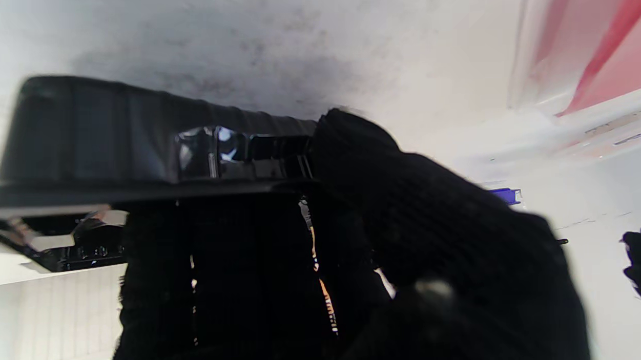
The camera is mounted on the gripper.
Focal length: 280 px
<question>Distance, point (450, 103) to point (596, 251)? Use cm.</question>
<answer>153.6 cm.</answer>
<question>Of point (450, 103) and point (596, 251), is the latter farther from the camera? Reply YES or NO.</question>
<answer>YES.</answer>
<question>Depth of point (114, 136) from the viewer? Use cm.</question>
<answer>7.7 cm.</answer>
